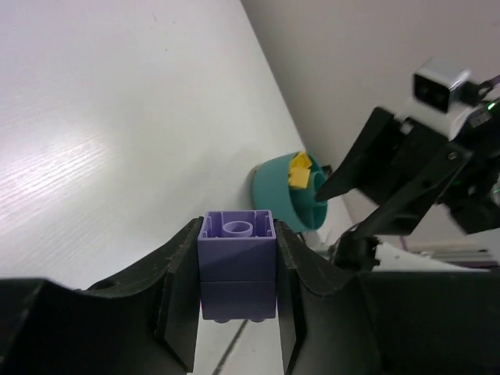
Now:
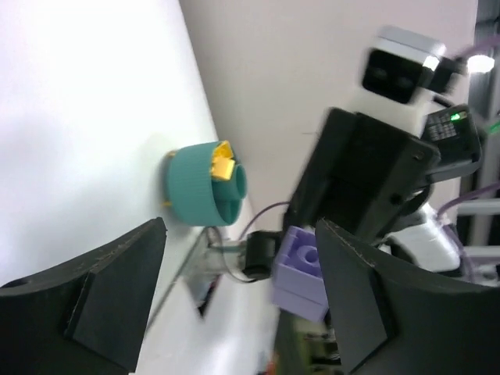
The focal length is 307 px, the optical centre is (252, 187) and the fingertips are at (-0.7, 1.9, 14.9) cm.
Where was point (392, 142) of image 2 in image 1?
[431, 141]
